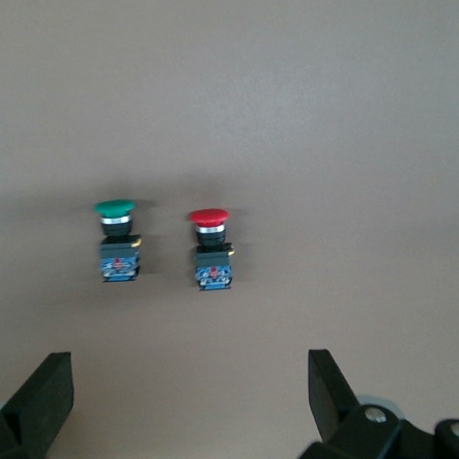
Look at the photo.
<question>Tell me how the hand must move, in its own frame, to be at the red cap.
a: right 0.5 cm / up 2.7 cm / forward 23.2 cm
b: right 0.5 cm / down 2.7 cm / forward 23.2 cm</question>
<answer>a: right 0.5 cm / up 2.7 cm / forward 23.2 cm</answer>
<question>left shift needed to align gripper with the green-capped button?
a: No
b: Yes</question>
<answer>b: Yes</answer>
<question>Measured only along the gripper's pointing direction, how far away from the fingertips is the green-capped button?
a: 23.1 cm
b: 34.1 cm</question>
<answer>a: 23.1 cm</answer>
